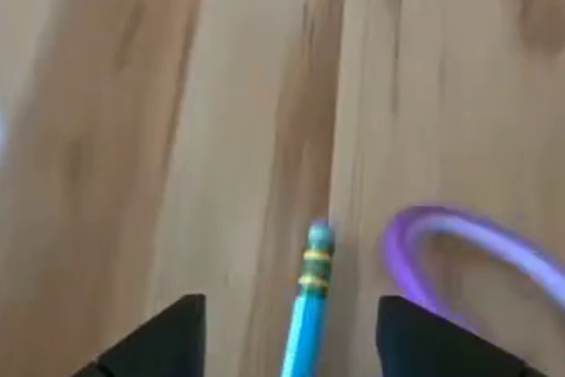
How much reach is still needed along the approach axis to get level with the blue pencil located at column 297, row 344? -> About 1.6 cm, forward only.
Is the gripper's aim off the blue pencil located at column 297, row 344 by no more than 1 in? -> yes
